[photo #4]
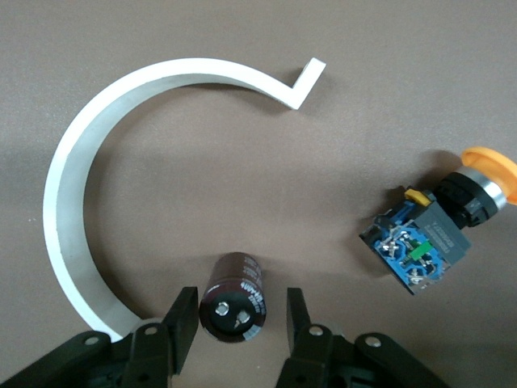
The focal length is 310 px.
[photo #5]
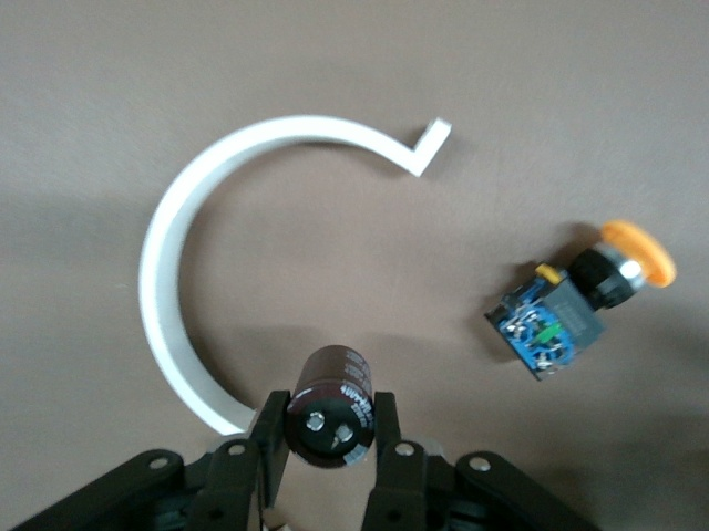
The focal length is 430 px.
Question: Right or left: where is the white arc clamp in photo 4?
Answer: left

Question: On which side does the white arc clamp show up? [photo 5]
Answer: left

